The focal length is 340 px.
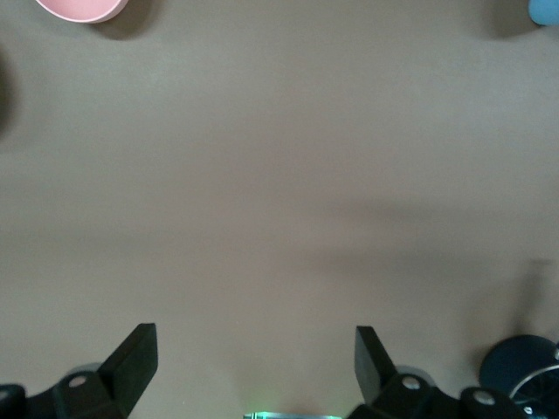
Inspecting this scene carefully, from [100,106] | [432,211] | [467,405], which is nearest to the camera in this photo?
[467,405]

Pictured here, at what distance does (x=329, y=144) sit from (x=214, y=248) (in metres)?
0.249

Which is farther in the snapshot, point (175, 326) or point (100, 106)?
point (175, 326)

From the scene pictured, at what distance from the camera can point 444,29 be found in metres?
0.478

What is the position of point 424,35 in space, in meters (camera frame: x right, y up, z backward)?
(0.204, 0.252, -0.480)

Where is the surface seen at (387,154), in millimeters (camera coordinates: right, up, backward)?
(163, 88, -521)

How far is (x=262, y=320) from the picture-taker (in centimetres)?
59.4

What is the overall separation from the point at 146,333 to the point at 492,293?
0.625 m

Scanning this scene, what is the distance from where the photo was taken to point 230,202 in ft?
1.763

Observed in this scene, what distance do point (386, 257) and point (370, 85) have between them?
0.900 ft

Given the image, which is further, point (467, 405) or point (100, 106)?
point (100, 106)

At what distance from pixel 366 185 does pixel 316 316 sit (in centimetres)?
24.4

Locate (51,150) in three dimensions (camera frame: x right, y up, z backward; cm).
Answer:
(-35.2, 9.3, -51.3)

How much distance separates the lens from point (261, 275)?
1.874 ft

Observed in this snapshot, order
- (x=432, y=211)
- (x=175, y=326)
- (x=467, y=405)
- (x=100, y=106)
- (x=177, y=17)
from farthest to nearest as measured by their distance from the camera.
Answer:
(x=175, y=326) > (x=432, y=211) > (x=100, y=106) > (x=177, y=17) > (x=467, y=405)

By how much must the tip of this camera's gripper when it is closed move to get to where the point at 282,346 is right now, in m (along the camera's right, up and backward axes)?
(0.012, -0.184, -0.444)

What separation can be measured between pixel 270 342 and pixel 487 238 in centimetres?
41.4

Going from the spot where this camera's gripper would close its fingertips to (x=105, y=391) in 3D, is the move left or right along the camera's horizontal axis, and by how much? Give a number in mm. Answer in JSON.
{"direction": "left", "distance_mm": 45}

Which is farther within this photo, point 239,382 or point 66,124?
point 239,382

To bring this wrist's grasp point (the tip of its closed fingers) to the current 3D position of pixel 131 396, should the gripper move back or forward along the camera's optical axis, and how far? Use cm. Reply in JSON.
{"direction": "back", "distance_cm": 3.9}

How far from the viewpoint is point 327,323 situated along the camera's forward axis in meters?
0.597

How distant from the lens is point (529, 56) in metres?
0.489

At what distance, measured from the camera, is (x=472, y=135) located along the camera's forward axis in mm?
517

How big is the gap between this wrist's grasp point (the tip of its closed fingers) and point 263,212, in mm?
383

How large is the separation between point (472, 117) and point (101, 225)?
0.606 meters

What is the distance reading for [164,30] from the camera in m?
0.471

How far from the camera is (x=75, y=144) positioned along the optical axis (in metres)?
0.511
